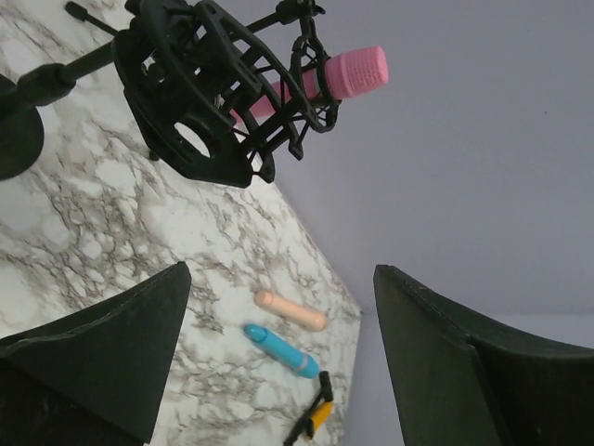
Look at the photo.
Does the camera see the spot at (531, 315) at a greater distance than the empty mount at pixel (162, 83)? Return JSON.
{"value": true}
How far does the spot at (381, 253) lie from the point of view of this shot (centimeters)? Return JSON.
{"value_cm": 89.6}
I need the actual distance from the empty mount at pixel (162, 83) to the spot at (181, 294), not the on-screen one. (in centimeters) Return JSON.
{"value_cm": 8.9}
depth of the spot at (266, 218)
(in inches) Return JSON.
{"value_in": 29.1}
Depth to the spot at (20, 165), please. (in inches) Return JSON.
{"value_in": 14.1}
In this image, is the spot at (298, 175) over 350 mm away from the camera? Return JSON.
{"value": true}
